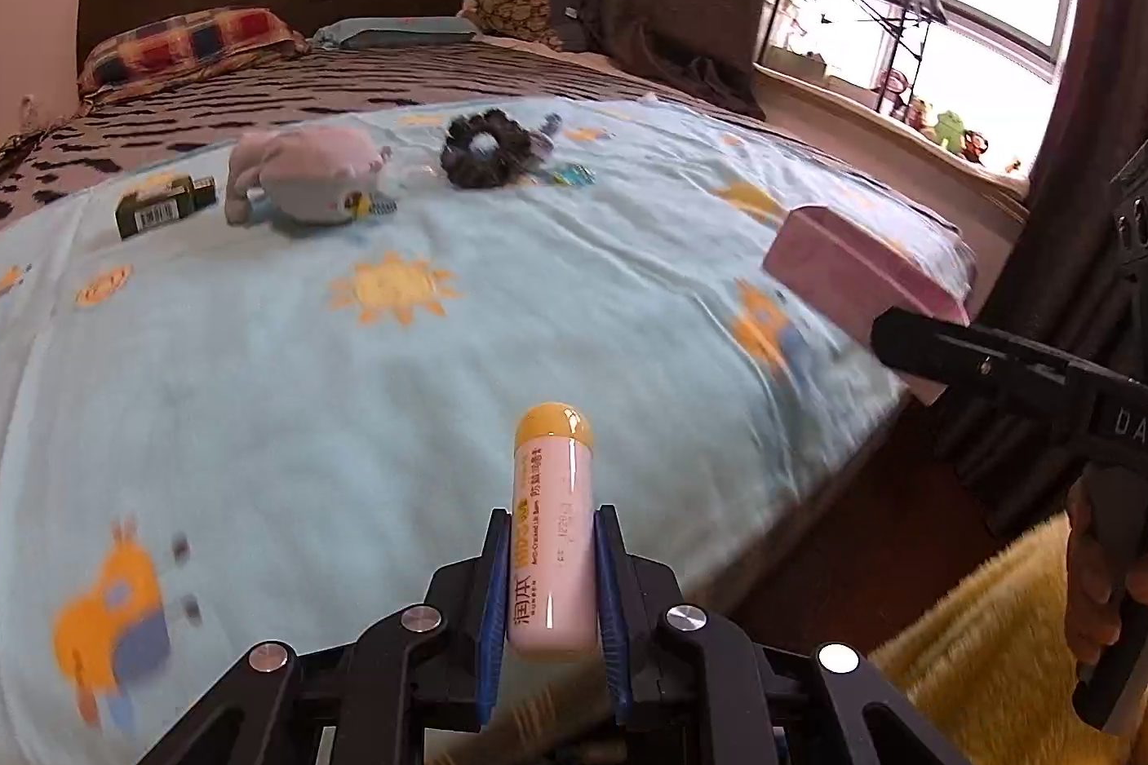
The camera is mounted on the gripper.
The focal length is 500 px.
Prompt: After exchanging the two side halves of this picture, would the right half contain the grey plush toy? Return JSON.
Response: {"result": "yes"}

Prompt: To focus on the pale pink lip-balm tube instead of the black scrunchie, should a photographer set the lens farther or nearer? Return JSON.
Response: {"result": "nearer"}

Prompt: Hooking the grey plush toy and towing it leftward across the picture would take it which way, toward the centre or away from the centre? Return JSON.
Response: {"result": "away from the centre"}

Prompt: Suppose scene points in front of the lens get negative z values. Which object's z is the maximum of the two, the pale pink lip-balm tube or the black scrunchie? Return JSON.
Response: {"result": "the pale pink lip-balm tube"}

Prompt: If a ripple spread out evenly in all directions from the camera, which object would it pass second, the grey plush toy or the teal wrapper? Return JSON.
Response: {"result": "the teal wrapper"}

